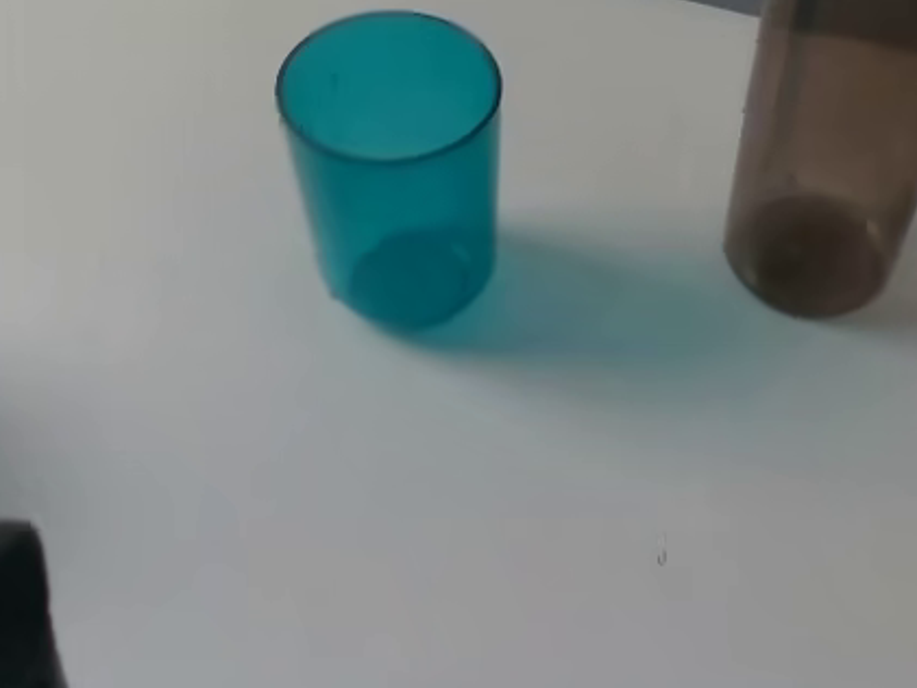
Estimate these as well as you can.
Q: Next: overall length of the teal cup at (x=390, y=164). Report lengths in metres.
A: about 0.113 metres
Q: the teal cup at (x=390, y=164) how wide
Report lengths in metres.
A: about 0.065 metres
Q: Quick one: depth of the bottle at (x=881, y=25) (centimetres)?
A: about 35.7 centimetres
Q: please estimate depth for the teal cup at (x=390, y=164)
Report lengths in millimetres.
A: about 392 millimetres
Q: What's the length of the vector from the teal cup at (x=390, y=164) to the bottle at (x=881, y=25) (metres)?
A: about 0.144 metres
